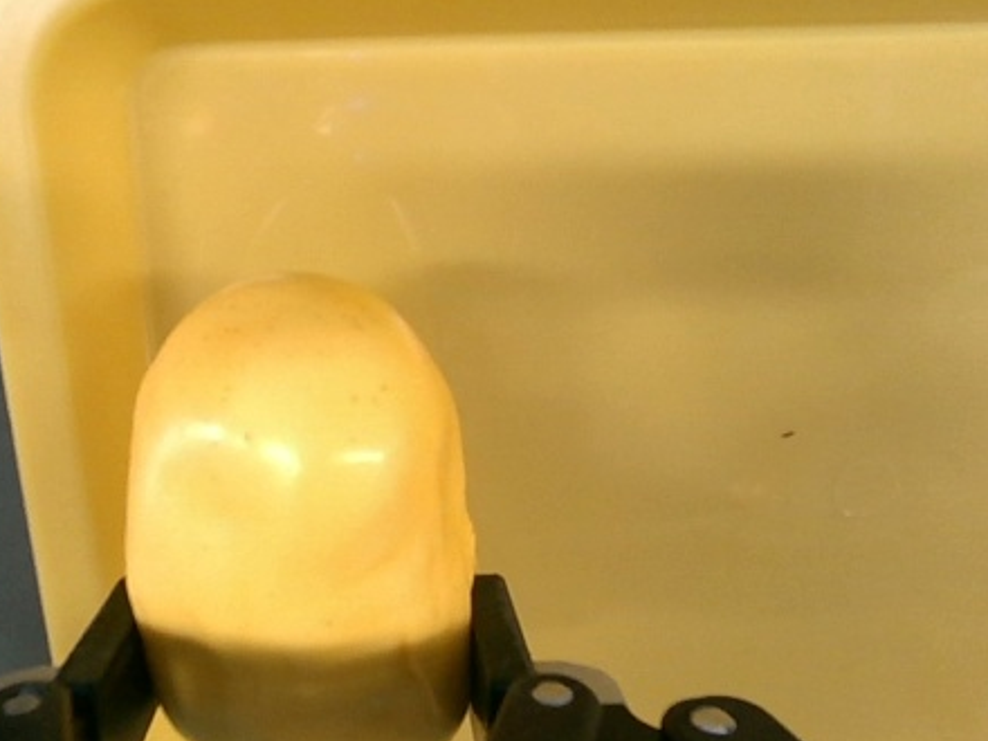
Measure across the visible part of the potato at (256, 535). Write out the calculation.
Actual size: about 5.8 cm
Edges: (127, 527), (474, 550)
Size in pixels = sqrt((474 - 127)^2 + (550 - 527)^2) = 348 px
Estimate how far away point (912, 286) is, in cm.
20.0
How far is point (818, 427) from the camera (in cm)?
21.0
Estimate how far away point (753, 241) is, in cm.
19.7
